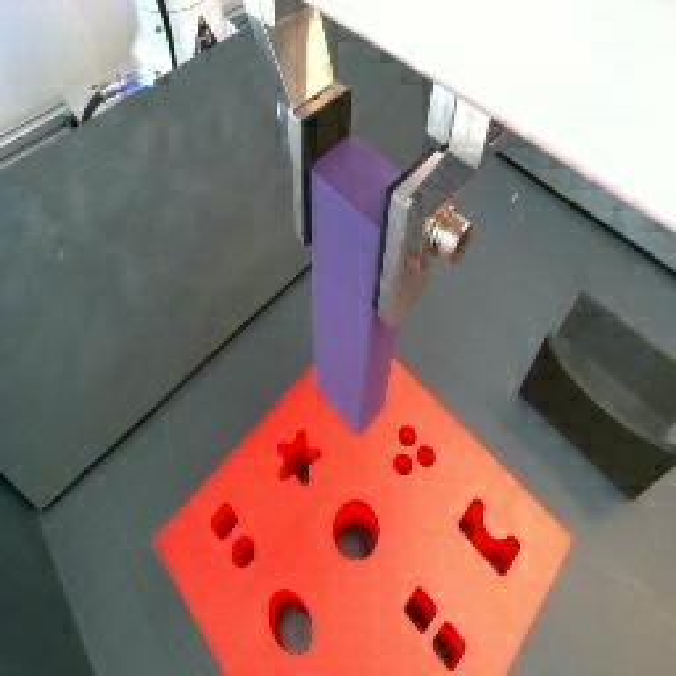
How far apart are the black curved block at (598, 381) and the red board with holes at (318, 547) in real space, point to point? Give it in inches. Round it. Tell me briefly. Around 13 inches.
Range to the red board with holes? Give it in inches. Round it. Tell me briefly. Around 12 inches.
